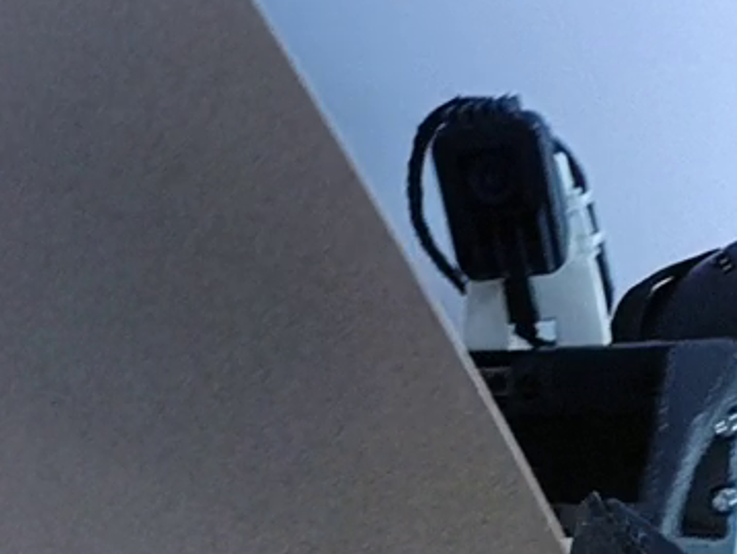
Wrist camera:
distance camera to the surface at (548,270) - 21.8 centimetres.
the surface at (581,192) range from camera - 22.8 centimetres.
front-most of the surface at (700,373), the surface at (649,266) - The surface at (700,373).
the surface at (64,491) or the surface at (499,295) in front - The surface at (64,491).
